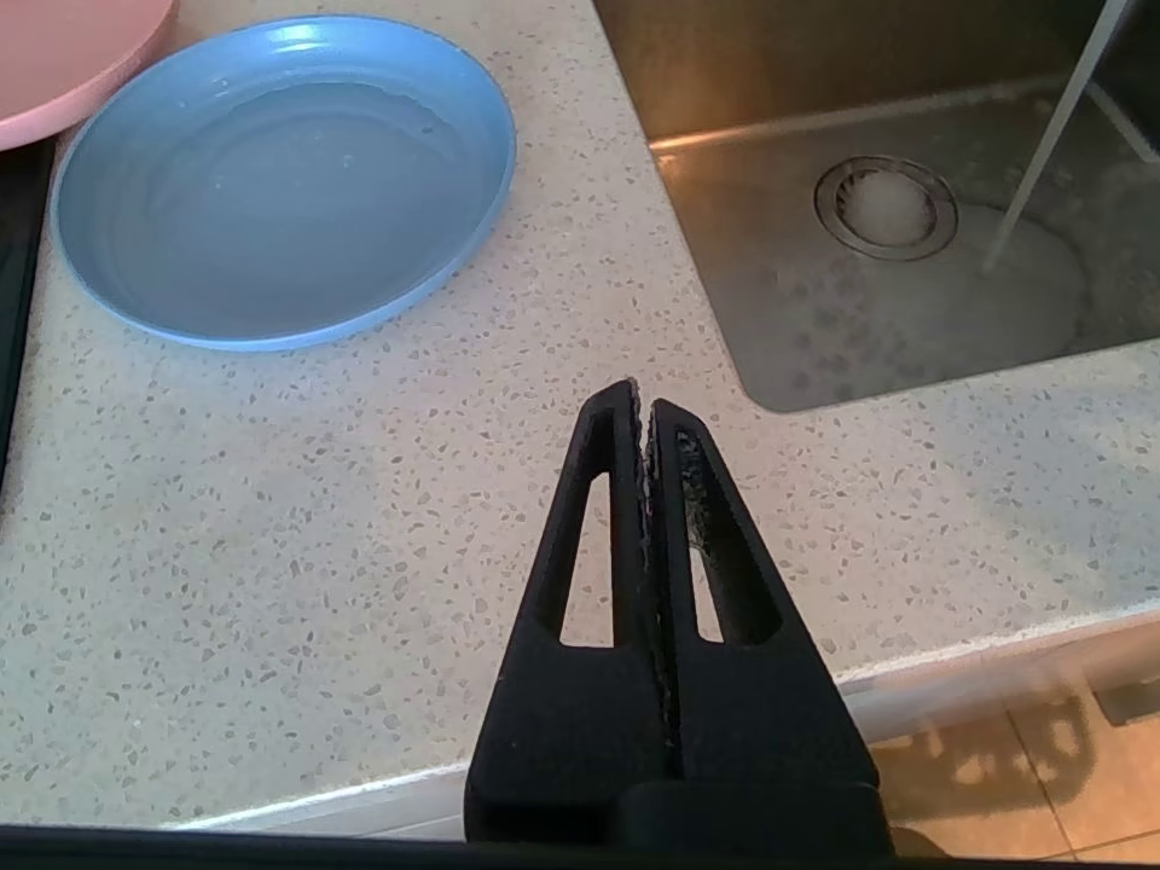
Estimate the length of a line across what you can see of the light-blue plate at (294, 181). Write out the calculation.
Actual span ~ 20.7 cm
Edge pixels: (56, 242), (513, 127)
Apparent span = sqrt((513 - 56)**2 + (242 - 127)**2) = 471 px
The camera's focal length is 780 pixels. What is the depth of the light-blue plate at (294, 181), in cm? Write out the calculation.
Distance from the camera = focal length * actual span / apparent span = 780 * 20.7 / 471 = 34.3 cm
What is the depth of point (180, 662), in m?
0.268
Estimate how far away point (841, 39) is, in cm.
63.1
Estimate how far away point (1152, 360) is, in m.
0.314
